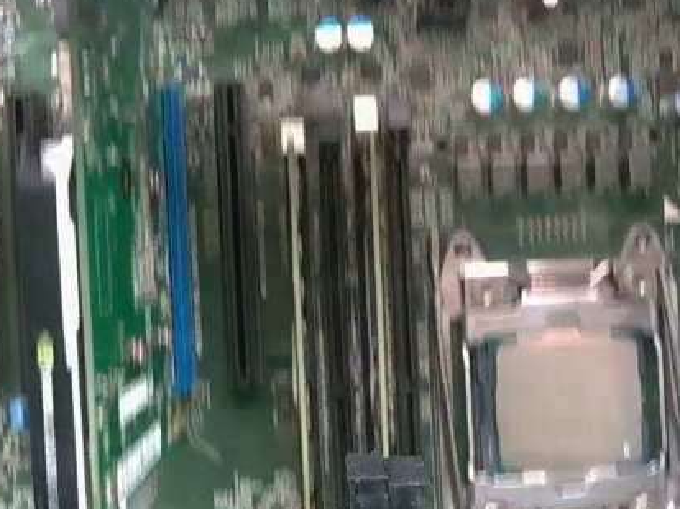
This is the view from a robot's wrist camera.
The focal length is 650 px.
* **camera-to-point at [670, 179] distance (inches):** 7.8
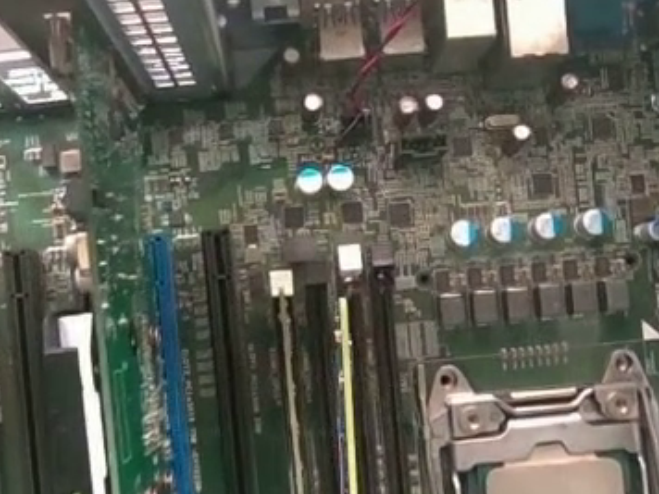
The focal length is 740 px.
* **camera-to-white latches near [348, 259] distance (inches):** 8.4
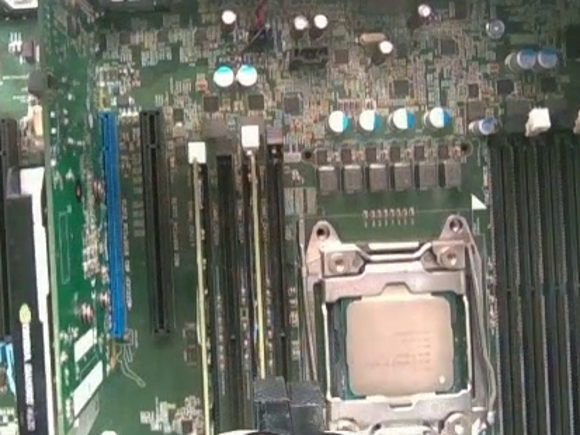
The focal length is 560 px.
* **camera-to-square CPU socket near [400, 344] distance (inches):** 9.1
